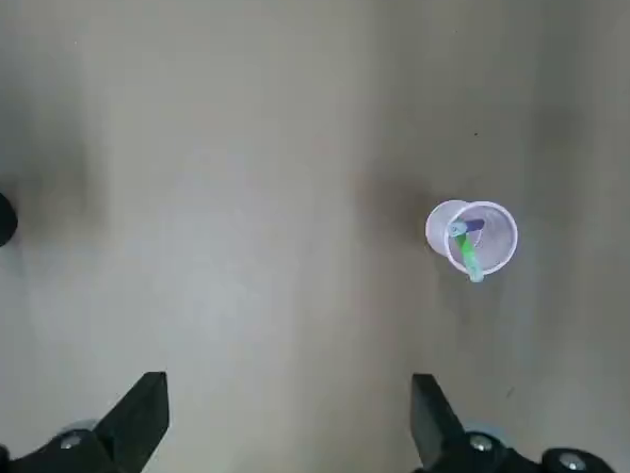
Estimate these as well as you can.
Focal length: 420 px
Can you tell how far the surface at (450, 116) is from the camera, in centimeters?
57.1 cm.
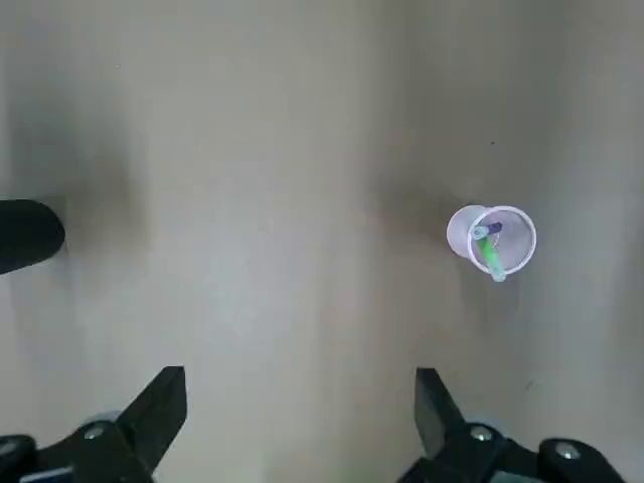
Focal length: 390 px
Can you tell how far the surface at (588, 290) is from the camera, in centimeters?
61.6 cm.
